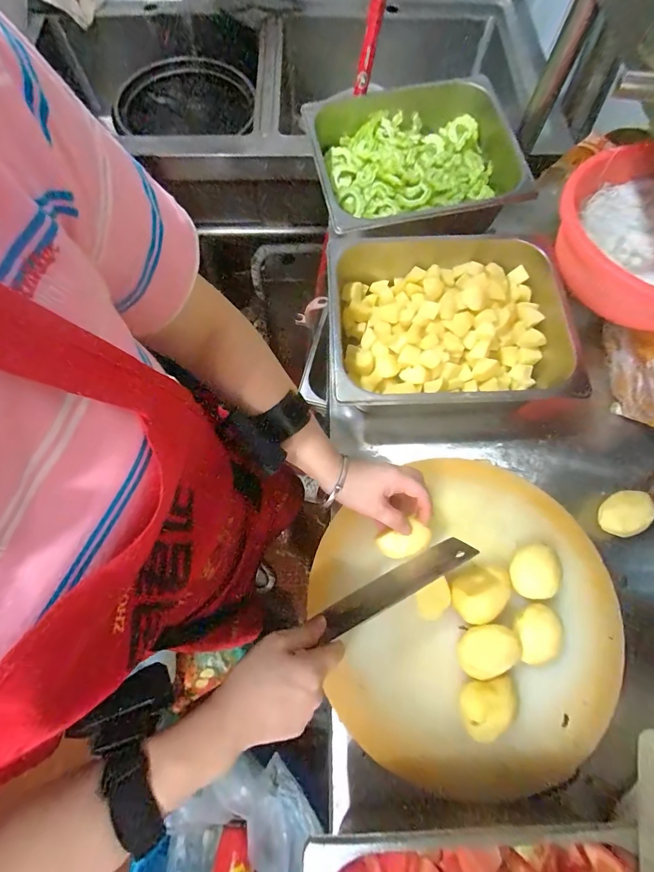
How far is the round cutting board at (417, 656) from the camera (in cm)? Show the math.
Endpoints: (465, 459), (465, 801)
Physical size ≈ 37.4 cm
Size in the image = 801 − 459 = 342 px
Focal length ≈ 380 px
Depth = focal length × physical size / size in the image = 380 × 37.4 / 342 = 41.6 cm
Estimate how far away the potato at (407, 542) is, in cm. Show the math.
Endpoints: (381, 553), (429, 528)
Physical size ≈ 6.1 cm
Size in the image = √((429 − 381)² + (553 − 528)²) = 54 px
Depth = focal length × physical size / size in the image = 380 × 6.1 / 54 = 42.9 cm
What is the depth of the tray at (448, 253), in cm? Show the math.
Endpoints: (329, 326), (572, 319)
Physical size ≈ 32.8 cm
Size in the image = √((572 − 329)² + (326 − 319)²) = 243 px
Depth = focal length × physical size / size in the image = 380 × 32.8 / 243 = 51.3 cm
